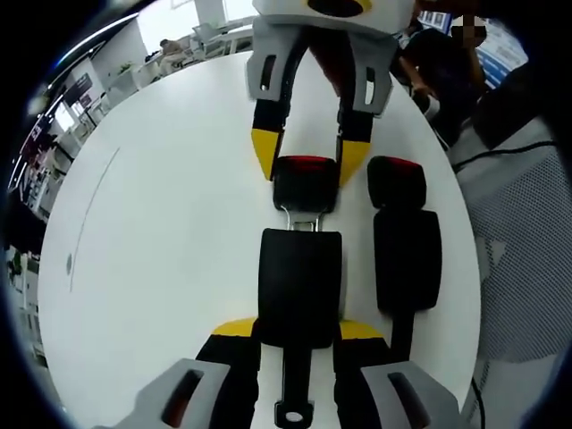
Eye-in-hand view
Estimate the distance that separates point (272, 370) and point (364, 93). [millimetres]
211 mm
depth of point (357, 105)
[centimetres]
11.0 cm
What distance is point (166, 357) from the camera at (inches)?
4.2 in
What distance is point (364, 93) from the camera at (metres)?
0.104 m
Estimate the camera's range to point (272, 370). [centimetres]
11.0 cm
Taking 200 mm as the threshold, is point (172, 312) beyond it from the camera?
nope
